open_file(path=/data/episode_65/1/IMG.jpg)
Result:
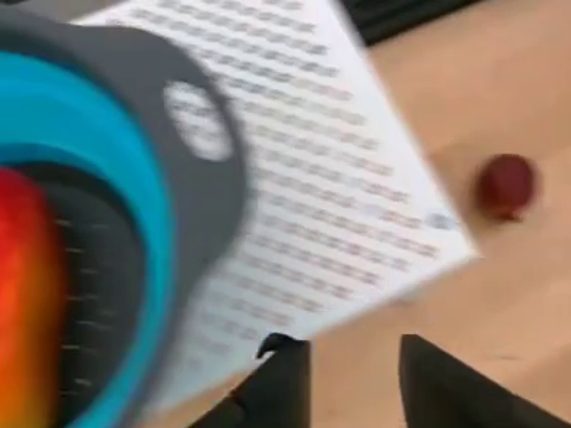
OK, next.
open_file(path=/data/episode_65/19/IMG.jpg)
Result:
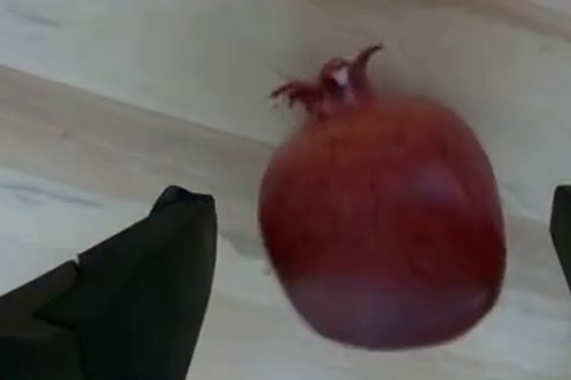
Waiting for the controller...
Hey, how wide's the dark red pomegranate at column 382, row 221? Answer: The dark red pomegranate at column 382, row 221: about 4.5cm.
